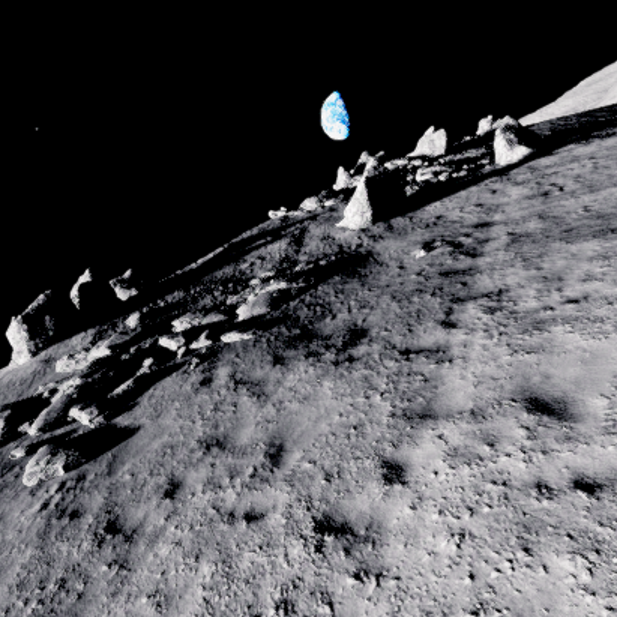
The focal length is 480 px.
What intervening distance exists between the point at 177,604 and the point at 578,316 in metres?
6.58

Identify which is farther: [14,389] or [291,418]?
[14,389]

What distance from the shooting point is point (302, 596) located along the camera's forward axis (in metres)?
4.60

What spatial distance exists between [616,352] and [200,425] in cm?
750

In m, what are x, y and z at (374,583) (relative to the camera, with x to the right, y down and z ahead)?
(0.63, 2.61, 4.33)

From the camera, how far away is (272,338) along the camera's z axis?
42.4ft

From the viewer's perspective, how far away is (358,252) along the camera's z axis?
1804cm

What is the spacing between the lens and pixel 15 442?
1329cm

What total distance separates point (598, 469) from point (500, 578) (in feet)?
4.49

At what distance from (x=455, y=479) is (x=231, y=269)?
1820 centimetres

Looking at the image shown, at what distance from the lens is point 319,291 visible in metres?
15.4

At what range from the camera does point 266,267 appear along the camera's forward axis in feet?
67.4

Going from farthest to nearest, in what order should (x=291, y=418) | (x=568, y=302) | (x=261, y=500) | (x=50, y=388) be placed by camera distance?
(x=50, y=388) → (x=291, y=418) → (x=568, y=302) → (x=261, y=500)

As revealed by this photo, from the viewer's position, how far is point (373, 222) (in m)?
21.1

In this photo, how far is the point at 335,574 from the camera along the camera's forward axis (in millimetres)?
4664

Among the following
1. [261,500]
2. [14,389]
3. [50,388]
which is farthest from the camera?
[14,389]

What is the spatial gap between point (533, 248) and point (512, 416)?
6.44 m

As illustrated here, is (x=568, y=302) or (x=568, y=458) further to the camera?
(x=568, y=302)

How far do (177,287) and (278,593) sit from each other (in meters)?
19.0

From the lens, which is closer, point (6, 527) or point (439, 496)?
point (439, 496)

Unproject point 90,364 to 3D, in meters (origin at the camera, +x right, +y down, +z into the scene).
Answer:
(-7.21, 1.90, 16.16)

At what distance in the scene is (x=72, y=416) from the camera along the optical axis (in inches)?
510

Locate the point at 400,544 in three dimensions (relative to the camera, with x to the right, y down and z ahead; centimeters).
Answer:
(92, 237, 461)
